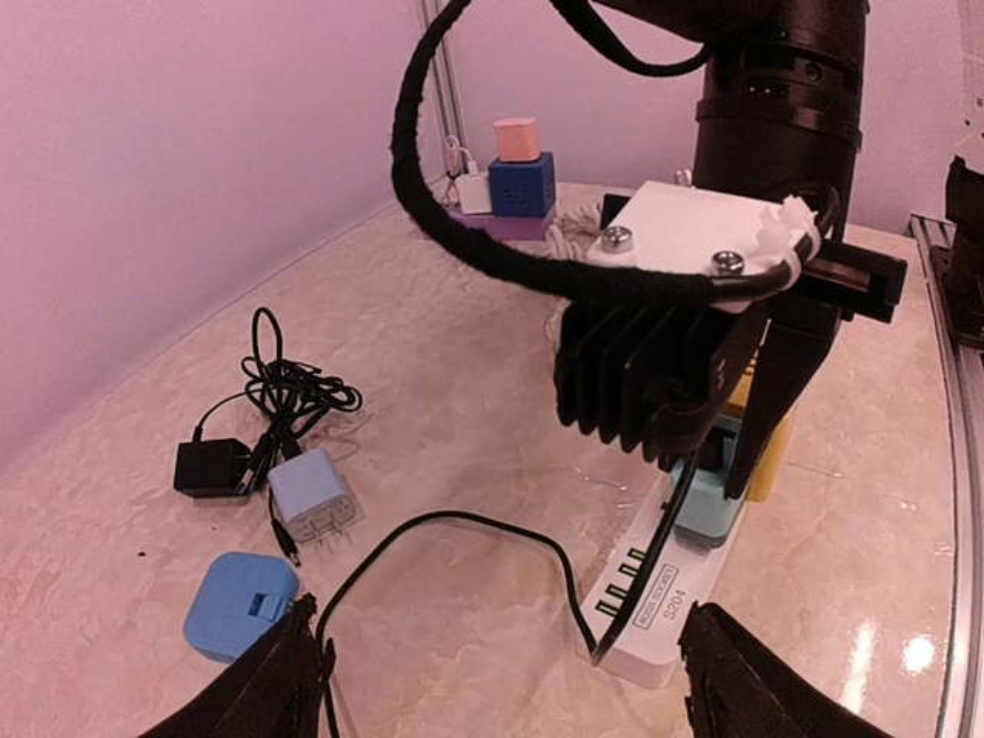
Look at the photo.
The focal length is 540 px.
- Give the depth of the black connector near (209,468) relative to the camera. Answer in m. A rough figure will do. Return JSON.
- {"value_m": 0.32}
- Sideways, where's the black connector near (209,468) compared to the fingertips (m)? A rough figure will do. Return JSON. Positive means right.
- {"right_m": -0.19}
